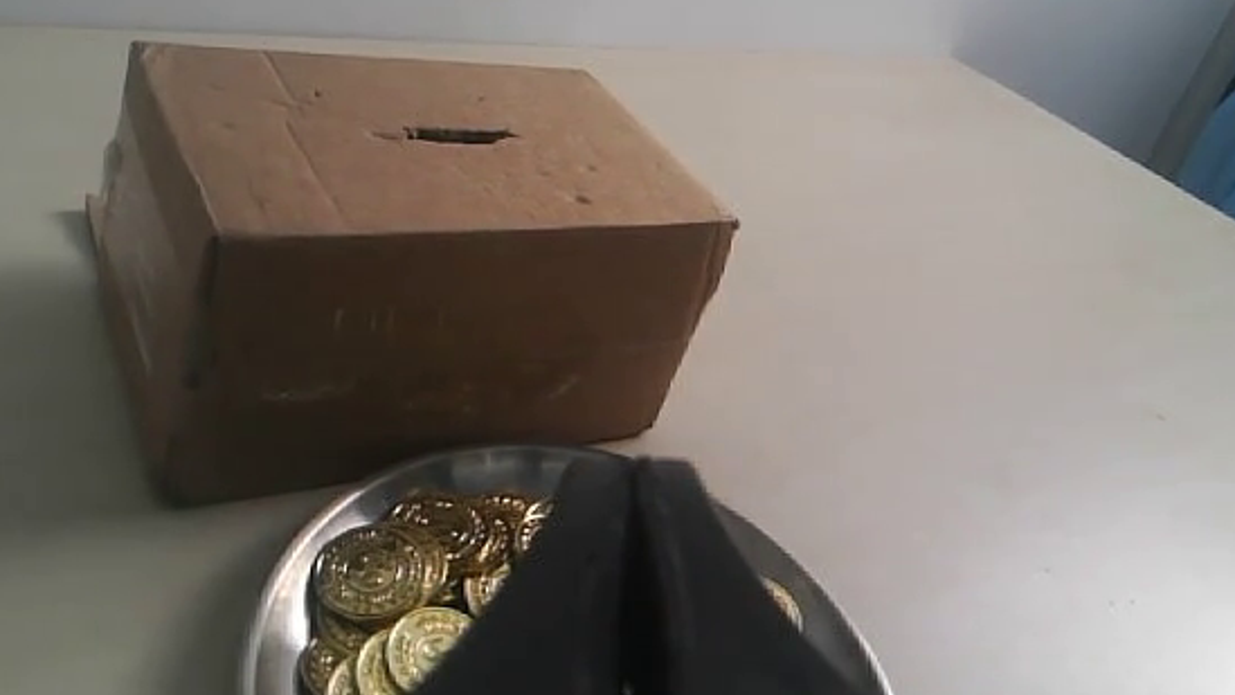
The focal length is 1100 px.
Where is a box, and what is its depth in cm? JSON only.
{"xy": [372, 262], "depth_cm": 33.8}
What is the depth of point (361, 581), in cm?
33.8
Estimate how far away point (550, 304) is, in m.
0.388
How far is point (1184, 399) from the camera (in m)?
0.621
